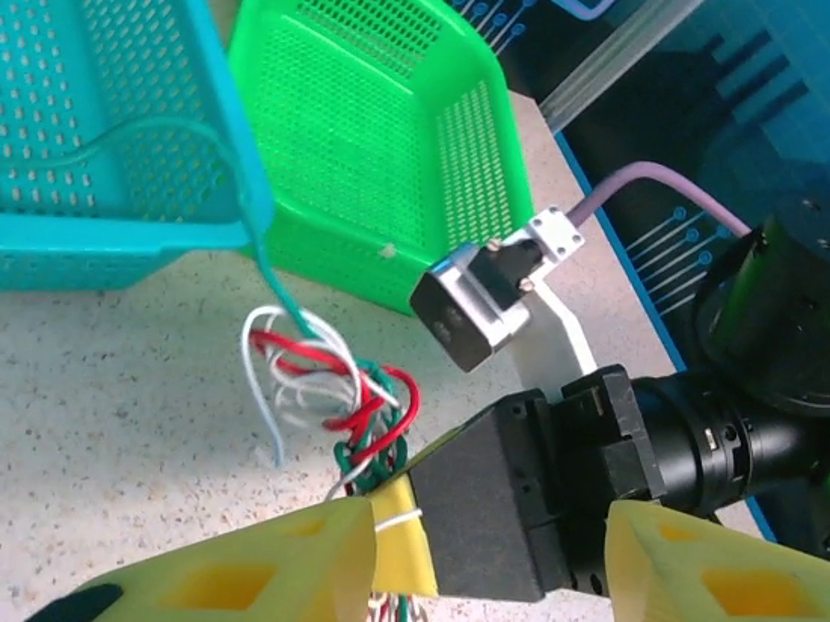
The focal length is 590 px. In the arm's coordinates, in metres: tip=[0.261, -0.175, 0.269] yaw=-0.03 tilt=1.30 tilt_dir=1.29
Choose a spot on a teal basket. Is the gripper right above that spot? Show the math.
Teal basket: at (227, 118)
Where the gripper would land: below the picture
Gap right in the picture: about -0.062 m
Gap up in the picture: about 0.249 m
Picture right, in the arm's axes = (cos(yaw), sin(yaw)) = (cos(-0.03), sin(-0.03)) = (1.000, -0.030)
Picture up, in the arm's axes = (-sin(yaw), cos(yaw)) = (0.030, 1.000)
Move = gap right * picture right + gap up * picture up = -0.062 * (1.000, -0.030) + 0.249 * (0.030, 1.000) = (-0.055, 0.251) m
Goal = tip + move = (0.261, -0.175) + (-0.055, 0.251) = (0.206, 0.076) m
Length of the move = sqrt((-0.055)^2 + 0.251^2) = 0.257 m
Lined up (within 0.02 m)? 0.257 >= 0.02, so no
